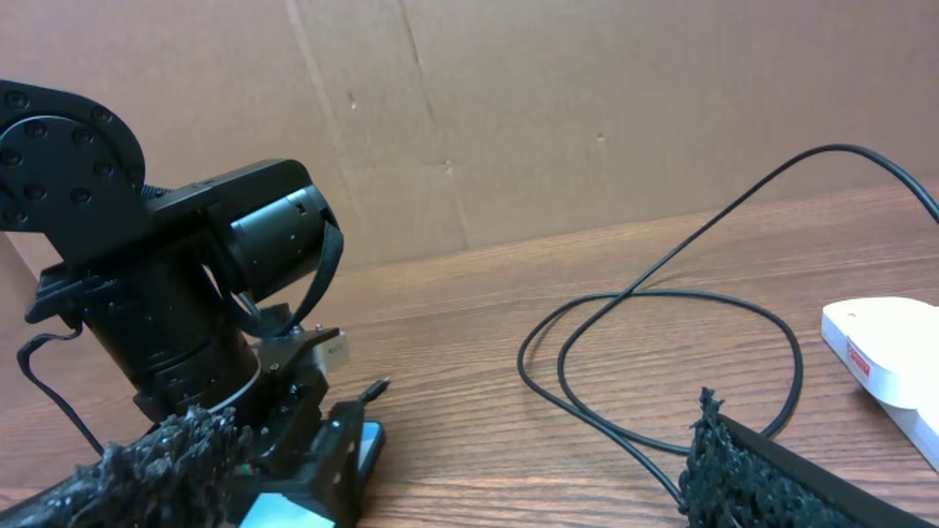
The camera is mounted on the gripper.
Input: how far ahead of the gripper tips is the socket at pixel (888, 345) along its axis
[m] Format: JSON
Output: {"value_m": 0.146}
Input: Which way is the socket at pixel (888, 345) from the fingertips, left or right, and how far, in m? Format: JSON Positive means right.
Output: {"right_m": 0.231}
